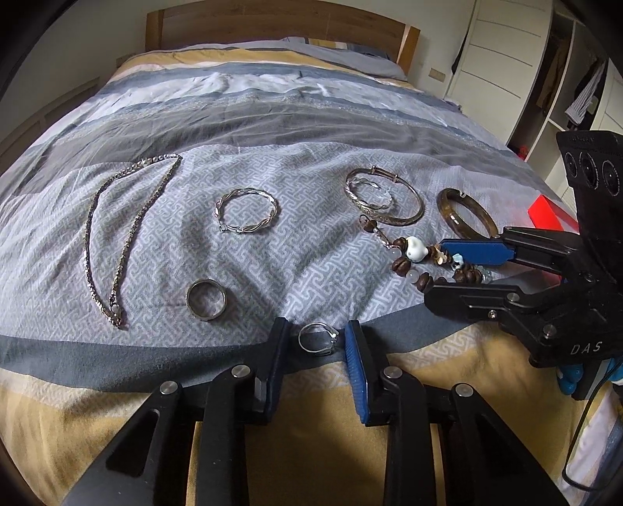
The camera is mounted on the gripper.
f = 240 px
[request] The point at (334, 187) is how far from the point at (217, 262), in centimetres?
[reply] 10.2 cm
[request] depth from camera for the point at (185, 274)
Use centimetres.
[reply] 10.6 cm
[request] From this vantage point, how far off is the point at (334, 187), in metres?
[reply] 0.171 m
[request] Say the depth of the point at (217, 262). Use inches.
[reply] 4.5 in
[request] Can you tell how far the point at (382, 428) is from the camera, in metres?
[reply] 0.078 m
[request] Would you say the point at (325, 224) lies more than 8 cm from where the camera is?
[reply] Yes
